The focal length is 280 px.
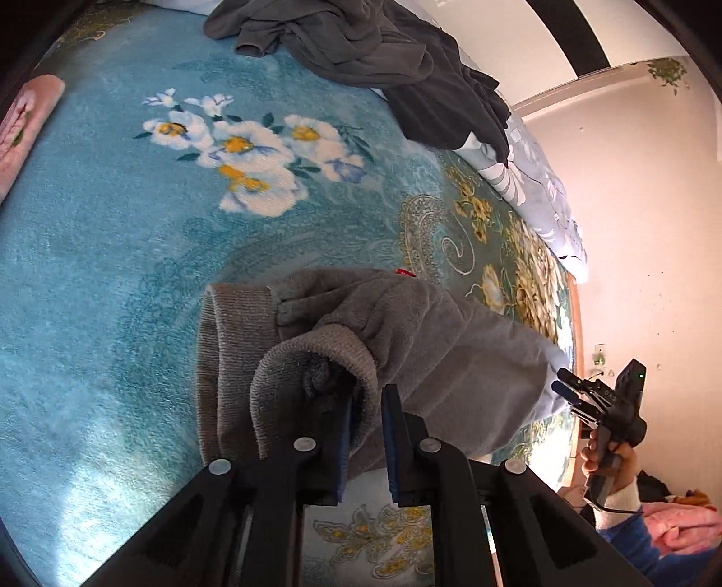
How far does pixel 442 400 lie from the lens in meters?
0.24

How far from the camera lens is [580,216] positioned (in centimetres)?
177.6

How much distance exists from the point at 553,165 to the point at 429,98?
2739 mm

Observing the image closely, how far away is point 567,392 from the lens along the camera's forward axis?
352 millimetres

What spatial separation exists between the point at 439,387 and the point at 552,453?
22.21 inches

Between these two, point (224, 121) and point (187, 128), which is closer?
point (187, 128)

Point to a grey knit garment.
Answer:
(405, 343)

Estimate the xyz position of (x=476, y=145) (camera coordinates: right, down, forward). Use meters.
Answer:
(0.188, -0.289, 0.377)

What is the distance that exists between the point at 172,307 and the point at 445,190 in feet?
1.22

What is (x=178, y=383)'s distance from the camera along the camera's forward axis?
14.3 cm

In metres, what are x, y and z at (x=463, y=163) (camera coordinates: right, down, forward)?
(0.178, -0.280, 0.428)

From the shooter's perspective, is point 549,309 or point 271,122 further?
point 549,309

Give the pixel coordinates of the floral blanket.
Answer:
(113,217)

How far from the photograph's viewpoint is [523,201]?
0.51m

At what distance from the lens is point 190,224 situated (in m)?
0.16

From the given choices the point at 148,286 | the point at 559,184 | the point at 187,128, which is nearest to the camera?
the point at 148,286

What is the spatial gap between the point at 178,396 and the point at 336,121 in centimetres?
31.0

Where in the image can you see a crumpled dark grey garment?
[383, 50]

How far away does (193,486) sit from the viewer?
0.175ft

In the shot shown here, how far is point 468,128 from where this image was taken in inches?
13.53
